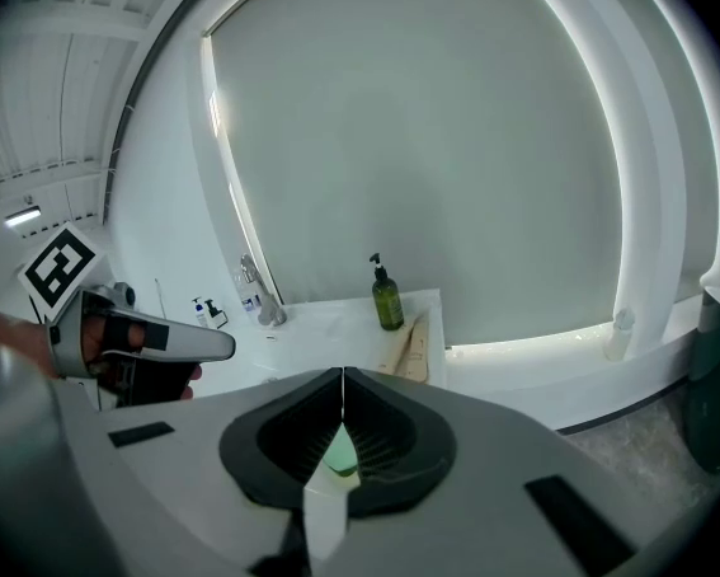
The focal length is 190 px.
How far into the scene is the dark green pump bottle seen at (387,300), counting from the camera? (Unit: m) approximately 0.428 m
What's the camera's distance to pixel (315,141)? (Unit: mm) approximately 576 mm
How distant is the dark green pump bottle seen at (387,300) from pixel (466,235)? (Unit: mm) approximately 369 mm
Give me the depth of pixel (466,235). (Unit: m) approximately 0.568 m
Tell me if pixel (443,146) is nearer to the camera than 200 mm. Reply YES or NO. NO
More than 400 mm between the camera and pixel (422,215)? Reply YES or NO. YES
